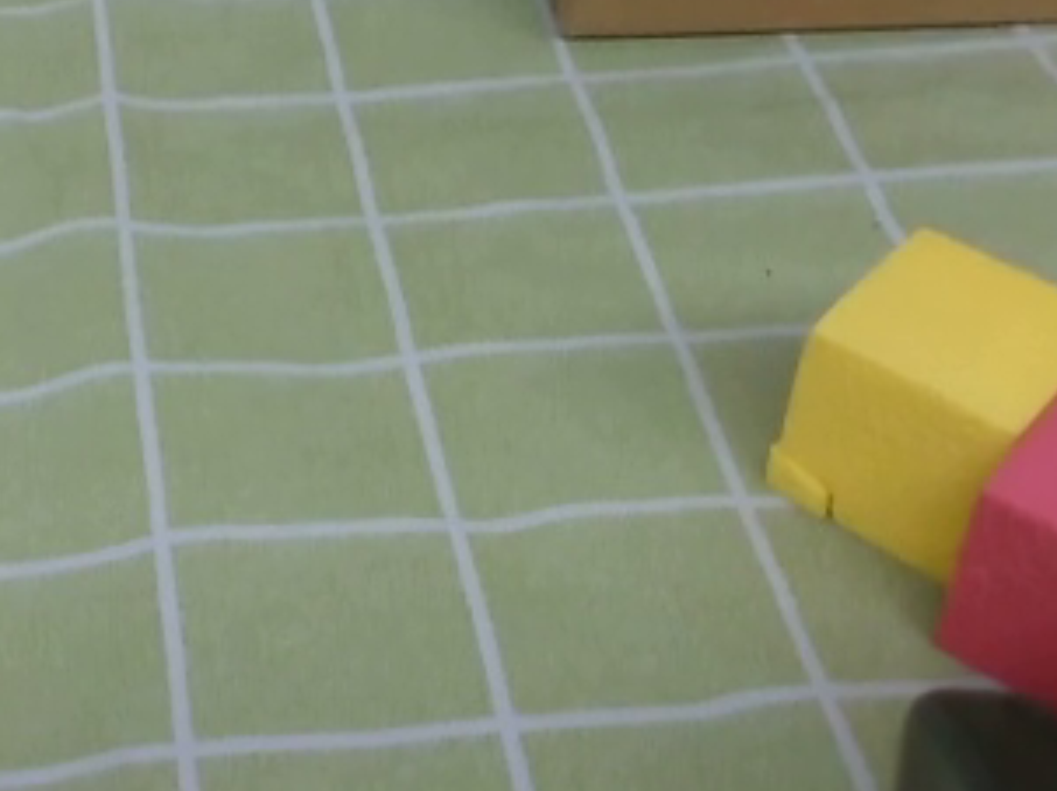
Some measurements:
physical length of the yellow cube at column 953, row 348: 2.0 inches
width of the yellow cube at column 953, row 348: 1.3 inches
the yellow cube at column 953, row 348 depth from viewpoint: 13.2 inches
